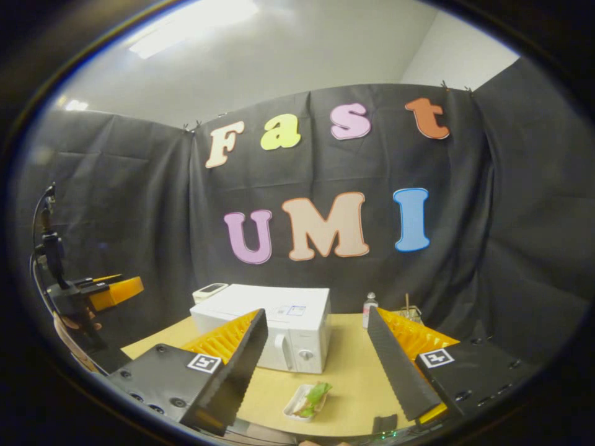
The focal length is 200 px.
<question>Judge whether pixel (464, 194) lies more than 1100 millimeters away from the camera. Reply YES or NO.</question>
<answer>NO</answer>
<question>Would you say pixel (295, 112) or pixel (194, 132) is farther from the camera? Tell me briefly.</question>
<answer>I think pixel (194, 132).</answer>
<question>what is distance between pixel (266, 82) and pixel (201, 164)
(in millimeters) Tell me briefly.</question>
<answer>Best guess: 722 millimeters.</answer>
